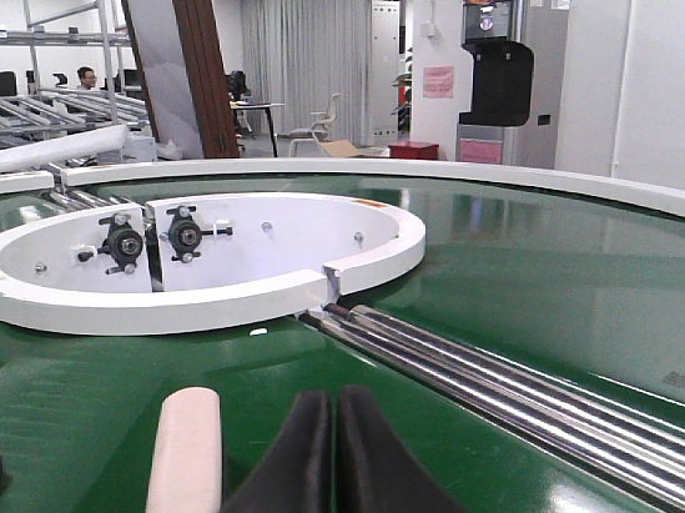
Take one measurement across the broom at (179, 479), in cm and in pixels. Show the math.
True size ≈ 4.0 cm
Edges: (150, 478), (221, 481)
Apparent size = √((221 - 150)² + (481 - 478)²) = 71 px
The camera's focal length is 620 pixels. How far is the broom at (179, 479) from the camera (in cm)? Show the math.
Distance from the camera = focal length · true size / apparent size = 620 · 4.0 / 71 = 34.9 cm
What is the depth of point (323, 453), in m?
0.10
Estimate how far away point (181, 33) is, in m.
1.92
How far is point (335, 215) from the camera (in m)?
1.11
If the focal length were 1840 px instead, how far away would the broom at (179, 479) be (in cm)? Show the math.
Distance from the camera = focal length · true size / apparent size = 1840 · 4.0 / 71 = 103.7 cm
